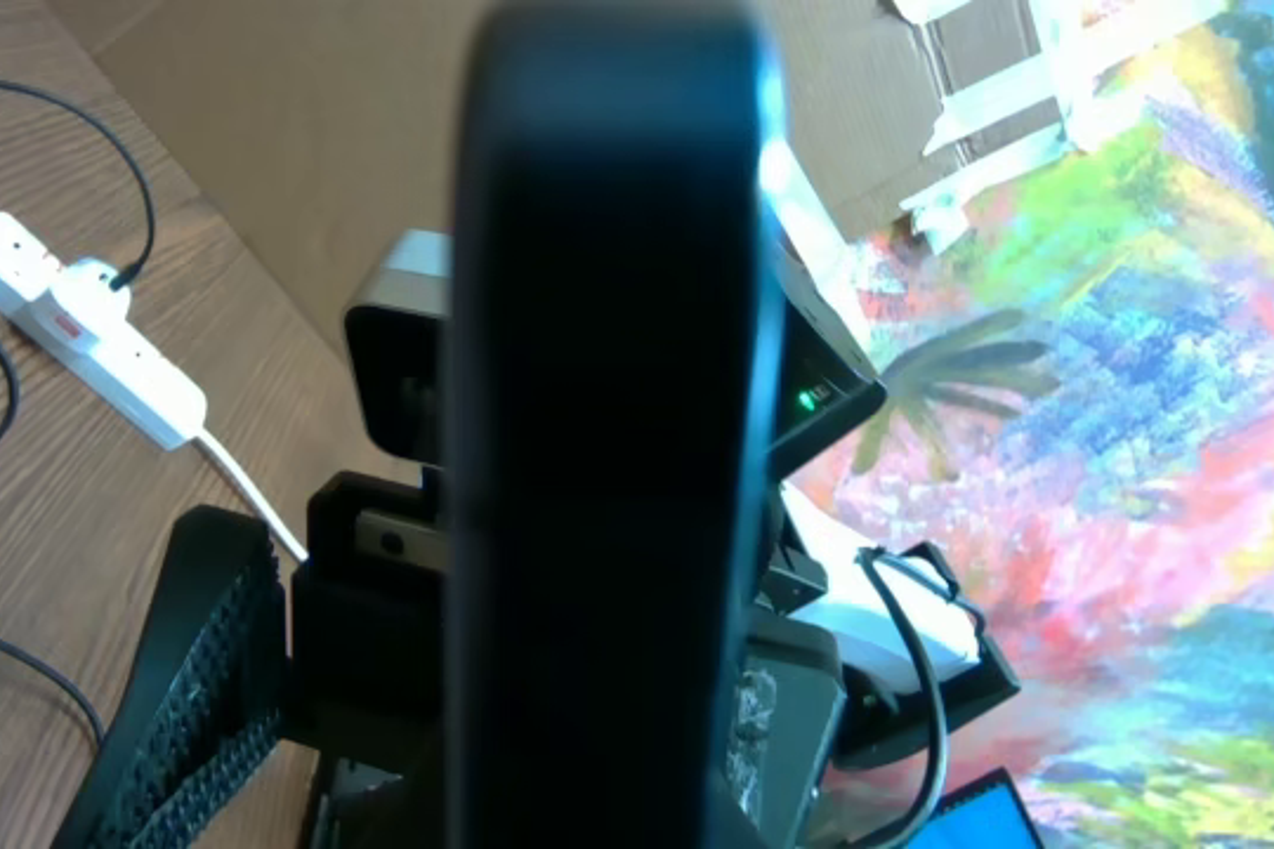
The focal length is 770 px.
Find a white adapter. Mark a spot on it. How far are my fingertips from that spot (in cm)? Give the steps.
Where the fingertips would meet: pixel (525, 697), depth ~ 9.5 cm
White adapter: pixel (55, 298), depth ~ 51.1 cm
Forward = object depth - fingertip depth = 51.1 - 9.5 = 41.6 cm
Right of the fingertips ~ -32.0 cm
Down from the fingertips ~ -11.9 cm
Total distance = sqrt(forward**2 + right**2 + down**2) = sqrt(41.6**2 + (-32.0)**2 + (-11.9)**2) = 53.8 cm
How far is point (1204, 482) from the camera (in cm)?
113.3
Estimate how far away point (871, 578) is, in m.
0.350
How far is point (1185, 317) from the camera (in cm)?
98.8
